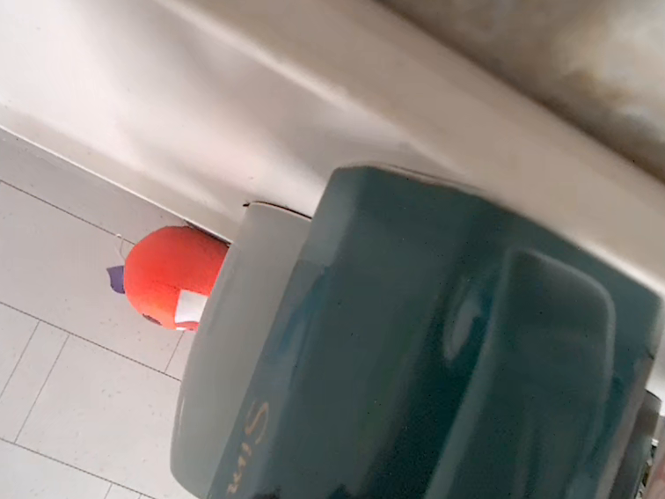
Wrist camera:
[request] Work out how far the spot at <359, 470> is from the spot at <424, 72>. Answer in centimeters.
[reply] It comes to 5 centimeters.
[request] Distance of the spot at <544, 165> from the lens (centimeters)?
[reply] The spot at <544, 165> sits about 6 centimeters away.
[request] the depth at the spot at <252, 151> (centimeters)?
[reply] Depth: 17 centimeters.
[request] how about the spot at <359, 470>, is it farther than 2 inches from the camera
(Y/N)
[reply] Y
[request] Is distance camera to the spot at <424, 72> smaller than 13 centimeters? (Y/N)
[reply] Y
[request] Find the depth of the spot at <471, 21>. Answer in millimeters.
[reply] Close to 64 millimeters.
